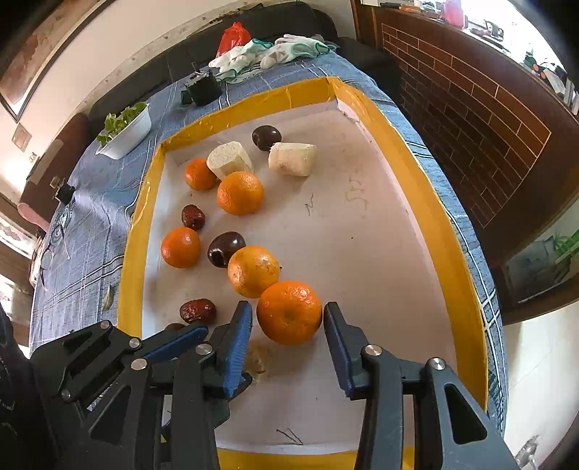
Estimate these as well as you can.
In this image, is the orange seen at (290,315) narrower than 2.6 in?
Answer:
yes
